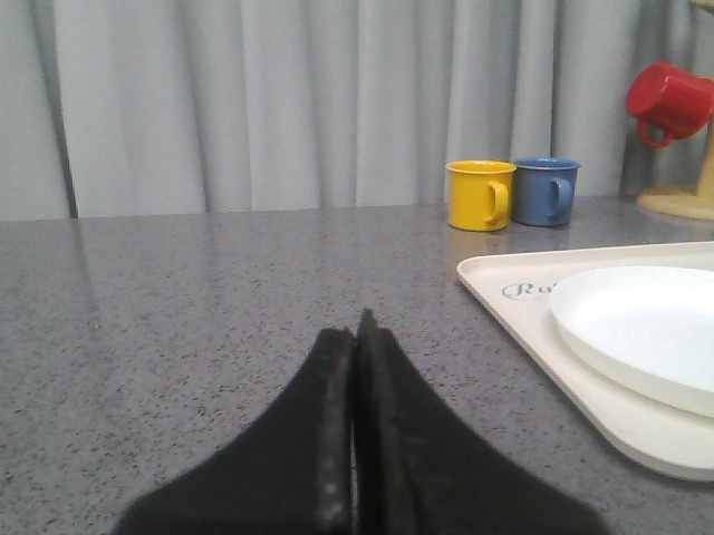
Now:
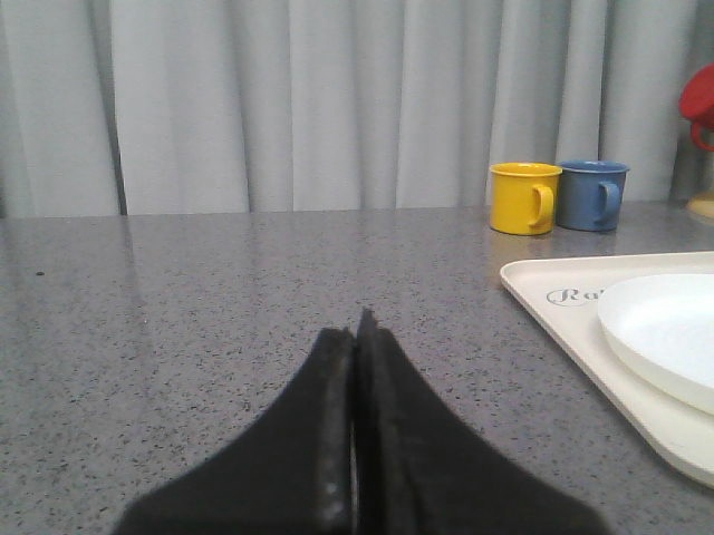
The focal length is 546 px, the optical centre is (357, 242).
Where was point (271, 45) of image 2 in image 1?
[225, 42]
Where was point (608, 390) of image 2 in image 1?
[561, 381]
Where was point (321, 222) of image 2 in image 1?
[280, 222]
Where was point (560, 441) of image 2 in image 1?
[515, 433]
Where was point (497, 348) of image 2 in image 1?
[454, 343]
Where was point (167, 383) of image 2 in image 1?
[119, 390]
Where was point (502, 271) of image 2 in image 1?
[459, 267]
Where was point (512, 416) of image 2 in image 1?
[469, 409]
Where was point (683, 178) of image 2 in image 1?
[631, 175]
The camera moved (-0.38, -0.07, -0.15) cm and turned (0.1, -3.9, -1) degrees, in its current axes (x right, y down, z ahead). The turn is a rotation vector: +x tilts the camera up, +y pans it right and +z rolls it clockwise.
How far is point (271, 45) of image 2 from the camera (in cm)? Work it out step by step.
Same point in image 1: (225, 42)
Lens distortion: small
With the camera's turn undone = (225, 42) rotated by (-0.1, 3.9, 1) degrees = (267, 44)
Shift in x = 267 − 271 = -4 px, too small to triangulate
Depth ≈ 65.1 cm
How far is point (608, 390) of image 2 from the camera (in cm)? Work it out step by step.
Same point in image 1: (561, 381)
Lens distortion: small
With the camera's turn undone = (561, 381) rotated by (-0.1, 3.9, 1) degrees = (602, 390)
Shift in x = 602 − 608 = -6 px, too small to triangulate
Depth ≈ 28.8 cm
